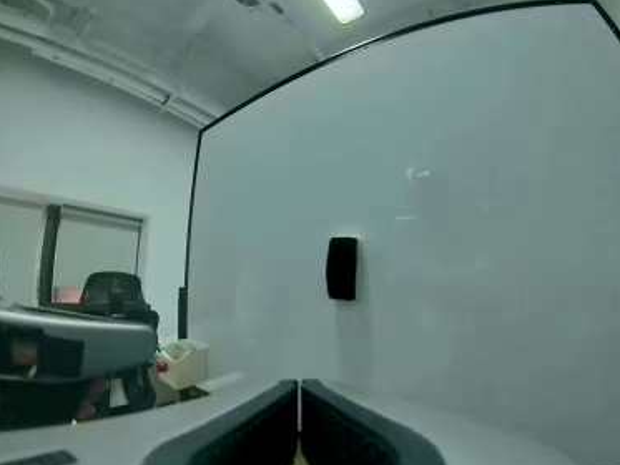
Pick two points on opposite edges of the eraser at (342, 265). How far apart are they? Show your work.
Real size ≈ 11.4 cm
Edge pixels: (342, 236), (342, 301)
Size in pixels = 301 - 236 = 65 px
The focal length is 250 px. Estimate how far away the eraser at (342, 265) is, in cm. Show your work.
Distance from the camera = focal length × real size / size in pixels = 250 × 11.4 / 65 = 43.8 cm
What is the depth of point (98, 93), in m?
1.719
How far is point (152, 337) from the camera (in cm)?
12.6
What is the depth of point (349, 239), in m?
0.429
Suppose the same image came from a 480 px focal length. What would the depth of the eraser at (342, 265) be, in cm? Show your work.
Distance from the camera = focal length × real size / size in pixels = 480 × 11.4 / 65 = 84.2 cm
